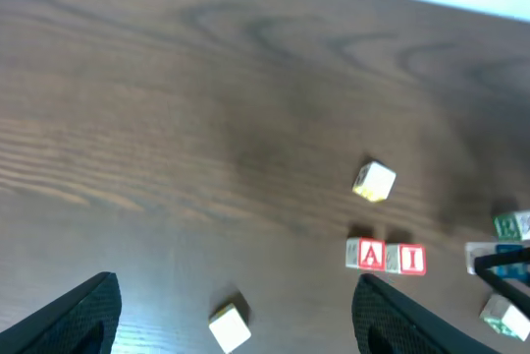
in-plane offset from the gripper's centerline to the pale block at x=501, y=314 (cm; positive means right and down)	(28, 21)
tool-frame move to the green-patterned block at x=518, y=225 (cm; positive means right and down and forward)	(32, 13, 22)
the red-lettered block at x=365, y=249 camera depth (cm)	33
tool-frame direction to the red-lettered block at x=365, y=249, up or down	down
